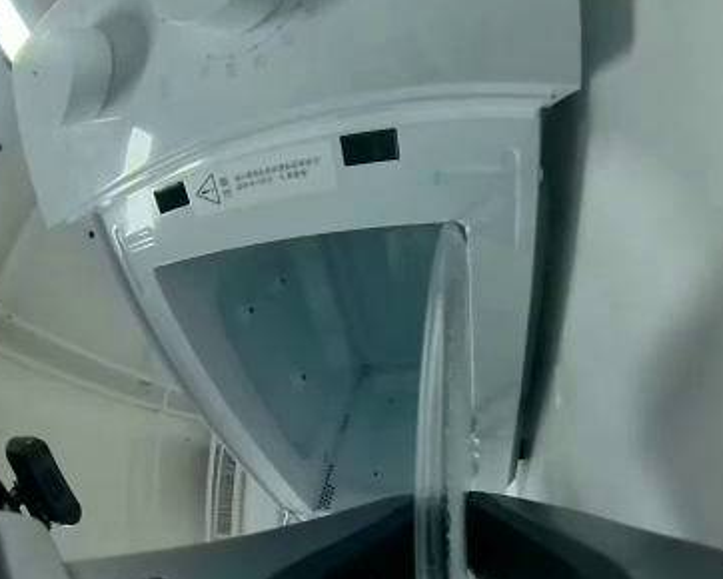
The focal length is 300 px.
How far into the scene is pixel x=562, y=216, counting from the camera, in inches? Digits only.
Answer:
5.0
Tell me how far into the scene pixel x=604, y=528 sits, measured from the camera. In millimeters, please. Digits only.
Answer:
47
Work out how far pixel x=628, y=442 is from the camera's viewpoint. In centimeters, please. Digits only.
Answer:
6.6
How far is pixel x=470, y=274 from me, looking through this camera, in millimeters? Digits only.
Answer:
129
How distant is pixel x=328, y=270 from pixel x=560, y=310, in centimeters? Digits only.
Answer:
32.6
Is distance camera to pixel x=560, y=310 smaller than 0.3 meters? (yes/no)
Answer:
yes
